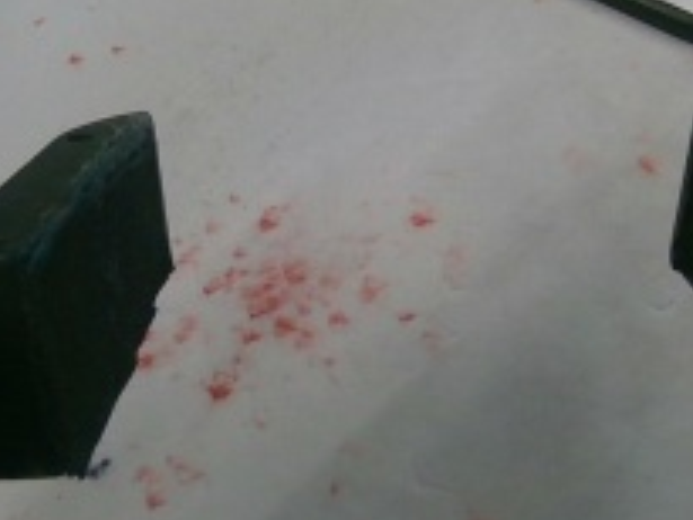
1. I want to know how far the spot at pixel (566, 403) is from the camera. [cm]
12.2 cm.
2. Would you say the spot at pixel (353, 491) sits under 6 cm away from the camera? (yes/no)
No.
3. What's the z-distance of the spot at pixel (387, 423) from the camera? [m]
0.128 m.
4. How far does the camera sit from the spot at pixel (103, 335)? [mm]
90 mm.
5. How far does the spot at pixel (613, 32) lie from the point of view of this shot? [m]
0.157 m.
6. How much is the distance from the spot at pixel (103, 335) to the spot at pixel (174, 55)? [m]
0.115 m.
